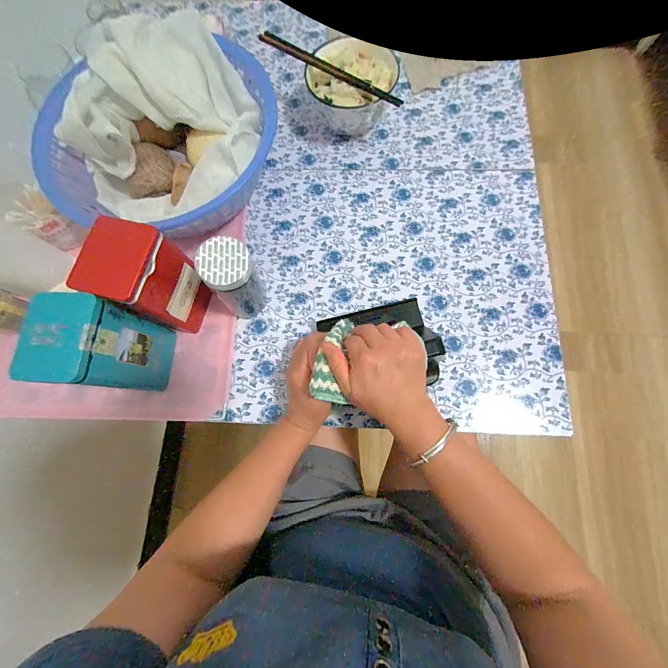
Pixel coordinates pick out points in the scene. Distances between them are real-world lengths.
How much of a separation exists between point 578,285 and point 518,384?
102.6cm

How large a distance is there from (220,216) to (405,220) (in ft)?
0.882

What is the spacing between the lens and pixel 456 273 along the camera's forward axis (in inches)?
16.85

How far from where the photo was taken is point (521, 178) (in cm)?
46.5

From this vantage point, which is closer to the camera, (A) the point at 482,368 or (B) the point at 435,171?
(A) the point at 482,368

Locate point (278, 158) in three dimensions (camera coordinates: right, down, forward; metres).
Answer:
(-0.092, -0.291, 0.488)

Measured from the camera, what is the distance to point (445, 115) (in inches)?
19.66

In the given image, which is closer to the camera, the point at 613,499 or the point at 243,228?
the point at 243,228

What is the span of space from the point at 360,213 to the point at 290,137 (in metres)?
0.191

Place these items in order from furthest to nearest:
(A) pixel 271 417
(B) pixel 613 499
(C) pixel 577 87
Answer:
(C) pixel 577 87
(B) pixel 613 499
(A) pixel 271 417

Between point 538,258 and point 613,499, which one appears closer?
point 538,258

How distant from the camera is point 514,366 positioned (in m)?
0.393

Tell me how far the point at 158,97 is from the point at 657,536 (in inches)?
63.75

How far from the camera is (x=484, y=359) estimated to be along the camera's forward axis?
15.65 inches

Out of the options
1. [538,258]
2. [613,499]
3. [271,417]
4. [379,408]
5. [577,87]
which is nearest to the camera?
[379,408]

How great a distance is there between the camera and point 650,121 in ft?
4.348

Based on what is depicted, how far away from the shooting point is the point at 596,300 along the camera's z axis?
1072mm

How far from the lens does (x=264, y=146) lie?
0.375 meters

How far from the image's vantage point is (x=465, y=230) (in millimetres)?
445

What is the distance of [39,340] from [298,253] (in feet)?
1.003

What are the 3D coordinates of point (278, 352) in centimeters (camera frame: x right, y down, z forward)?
(-7.7, 2.5, 40.8)

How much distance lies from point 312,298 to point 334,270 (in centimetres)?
5.4

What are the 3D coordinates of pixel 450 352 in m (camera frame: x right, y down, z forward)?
(0.158, 0.025, 0.400)
